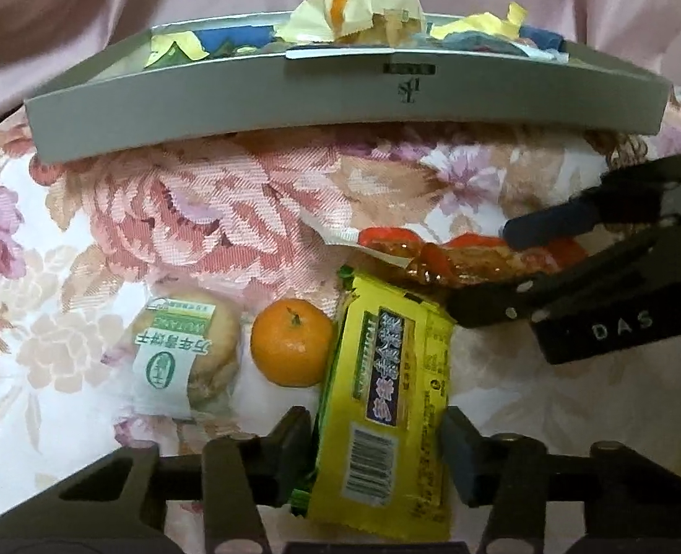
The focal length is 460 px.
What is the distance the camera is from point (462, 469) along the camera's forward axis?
0.105 m

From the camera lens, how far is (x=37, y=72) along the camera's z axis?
326 mm

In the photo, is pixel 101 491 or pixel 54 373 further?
pixel 54 373

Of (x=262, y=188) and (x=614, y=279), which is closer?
(x=614, y=279)

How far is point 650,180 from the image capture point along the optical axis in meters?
0.180

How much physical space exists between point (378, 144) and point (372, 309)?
0.098m

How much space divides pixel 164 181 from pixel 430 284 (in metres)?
0.148

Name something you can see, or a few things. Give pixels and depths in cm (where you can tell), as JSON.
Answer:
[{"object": "mandarin", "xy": [293, 342], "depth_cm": 17.5}, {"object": "wrapped round pastry", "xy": [185, 356], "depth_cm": 16.9}, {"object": "grey tray", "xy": [346, 108], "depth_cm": 19.7}, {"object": "red packet", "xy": [451, 254]}, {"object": "flowered bedspread", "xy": [30, 313], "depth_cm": 21.2}, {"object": "yellow snack packet", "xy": [392, 412], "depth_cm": 14.7}]

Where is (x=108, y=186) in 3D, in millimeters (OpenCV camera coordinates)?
(-129, -51, 230)

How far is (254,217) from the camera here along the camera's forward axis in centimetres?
24.0

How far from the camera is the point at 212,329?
179mm

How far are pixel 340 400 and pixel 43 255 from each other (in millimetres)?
204

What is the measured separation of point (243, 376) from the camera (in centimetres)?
18.8

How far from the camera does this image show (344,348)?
159 mm

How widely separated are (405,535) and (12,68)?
1.488 feet

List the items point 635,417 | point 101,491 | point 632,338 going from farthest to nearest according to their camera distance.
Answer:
point 635,417, point 632,338, point 101,491

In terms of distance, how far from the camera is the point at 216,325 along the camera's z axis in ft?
0.593

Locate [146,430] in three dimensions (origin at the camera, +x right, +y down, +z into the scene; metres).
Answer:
(-0.079, 0.060, 0.167)
